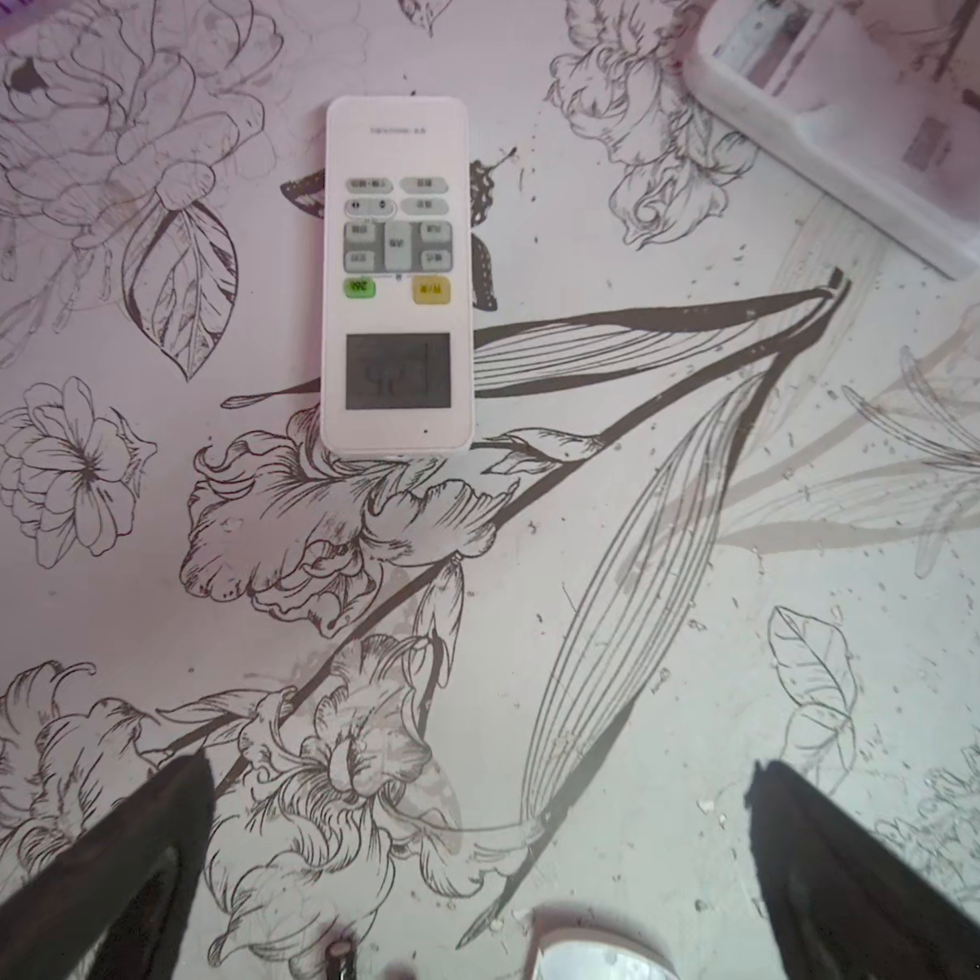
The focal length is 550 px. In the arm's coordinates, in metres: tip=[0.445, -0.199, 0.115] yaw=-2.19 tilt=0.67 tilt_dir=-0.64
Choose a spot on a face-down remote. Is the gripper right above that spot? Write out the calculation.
Face-down remote: at (851, 127)
Going straight down, the gripper lands at: (464, 695)
Error right in the picture ≈ 0.152 m
Error up in the picture ≈ 0.200 m
Picture right, in the arm's axes = (cos(yaw), sin(yaw)) = (cos(-2.19), sin(-2.19)) = (-0.580, -0.814)
Picture up, in the arm's axes = (-sin(yaw), cos(yaw)) = (0.814, -0.580)
Move = error right × picture right + error up × picture up = 0.152 × (-0.580, -0.814) + 0.200 × (0.814, -0.580) = (0.075, -0.240) m
Goal = tip + move = (0.445, -0.199) + (0.075, -0.240) = (0.520, -0.439) m
Distance to move = √(0.075² + (-0.240)²) = 0.251 m
Lined up (within 0.02 m)? 0.251 ≥ 0.02, so no
